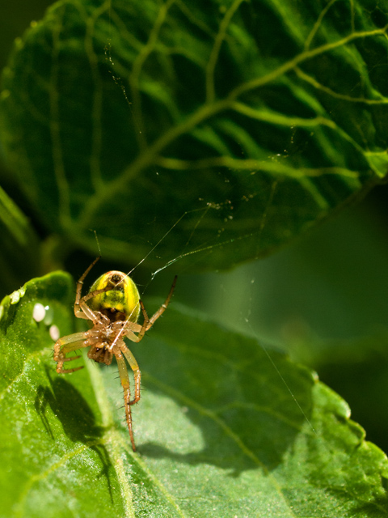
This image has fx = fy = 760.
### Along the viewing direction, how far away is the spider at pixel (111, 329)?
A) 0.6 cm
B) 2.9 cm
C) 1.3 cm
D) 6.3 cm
D) 6.3 cm

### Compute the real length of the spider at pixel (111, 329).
1.6 cm.

